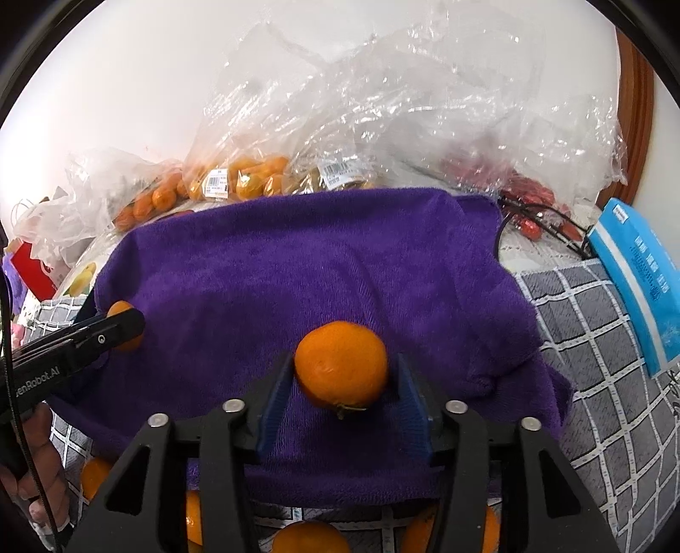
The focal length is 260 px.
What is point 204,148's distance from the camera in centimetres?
28.1

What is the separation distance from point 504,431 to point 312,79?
1.142ft

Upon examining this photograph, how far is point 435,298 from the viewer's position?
16.4 centimetres

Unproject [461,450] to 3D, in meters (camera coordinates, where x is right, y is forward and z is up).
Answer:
(0.030, 0.054, -0.042)

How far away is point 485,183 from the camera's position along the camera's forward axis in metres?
0.211

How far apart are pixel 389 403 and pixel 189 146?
17.67 inches

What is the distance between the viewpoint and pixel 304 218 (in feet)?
0.706

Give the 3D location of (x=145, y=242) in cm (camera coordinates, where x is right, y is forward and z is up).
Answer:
(-21.1, 21.3, 5.0)

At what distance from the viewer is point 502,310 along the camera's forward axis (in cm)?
11.4

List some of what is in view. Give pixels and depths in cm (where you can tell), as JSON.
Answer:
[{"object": "grey checked cloth", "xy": [595, 362]}, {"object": "tangerine", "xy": [342, 368], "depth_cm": 9.7}, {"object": "blue-and-white packet", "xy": [638, 281]}]

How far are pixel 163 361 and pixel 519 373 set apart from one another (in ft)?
0.699

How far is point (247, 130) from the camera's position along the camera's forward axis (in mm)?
259

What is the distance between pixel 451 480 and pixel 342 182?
9.68 inches

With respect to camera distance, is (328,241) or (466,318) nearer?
(466,318)

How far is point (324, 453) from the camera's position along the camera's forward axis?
10.7 cm

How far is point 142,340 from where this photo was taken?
15.6 centimetres

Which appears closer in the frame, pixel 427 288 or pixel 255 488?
pixel 255 488

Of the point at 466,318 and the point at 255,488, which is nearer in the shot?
the point at 255,488
